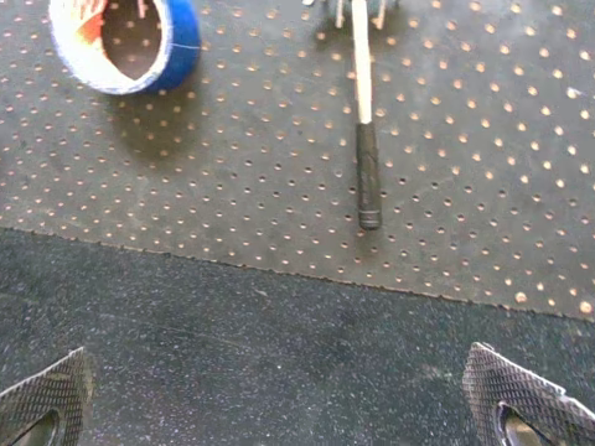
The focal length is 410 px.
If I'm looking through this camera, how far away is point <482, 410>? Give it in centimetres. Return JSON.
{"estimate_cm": 9.2}
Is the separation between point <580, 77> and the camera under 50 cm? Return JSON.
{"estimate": true}
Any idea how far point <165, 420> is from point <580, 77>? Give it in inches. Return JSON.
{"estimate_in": 13.9}
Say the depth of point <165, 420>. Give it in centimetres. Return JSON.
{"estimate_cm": 24.7}
